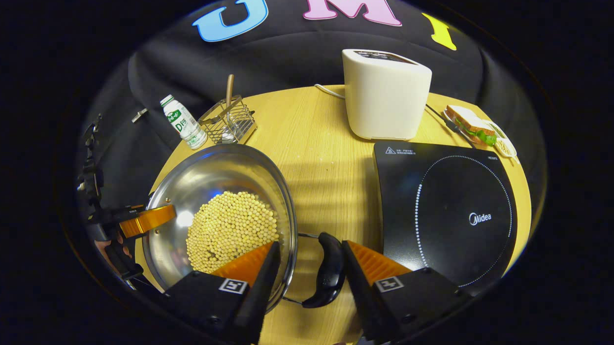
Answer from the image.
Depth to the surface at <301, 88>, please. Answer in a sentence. From the look of it, the surface at <301, 88> is 50.1 centimeters from the camera.
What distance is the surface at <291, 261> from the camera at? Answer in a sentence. From the look of it, the surface at <291, 261> is 10.5 centimeters from the camera.
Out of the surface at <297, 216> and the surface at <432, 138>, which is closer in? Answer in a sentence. Of the surface at <297, 216> and the surface at <432, 138>, nearest the camera position is the surface at <297, 216>.
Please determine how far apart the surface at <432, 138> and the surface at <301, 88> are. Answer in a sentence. Taking depth into account, the surface at <432, 138> and the surface at <301, 88> are 45.9 centimeters apart.
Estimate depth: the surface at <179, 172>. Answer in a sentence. The estimated depth of the surface at <179, 172> from the camera is 20.7 centimeters.
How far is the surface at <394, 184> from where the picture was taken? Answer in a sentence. Along the camera's viewing axis, the surface at <394, 184> is 16.1 centimeters out.
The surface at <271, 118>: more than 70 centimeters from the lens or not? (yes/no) no
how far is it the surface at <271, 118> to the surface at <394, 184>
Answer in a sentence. The Euclidean distance from the surface at <271, 118> to the surface at <394, 184> measures 35.6 centimeters.
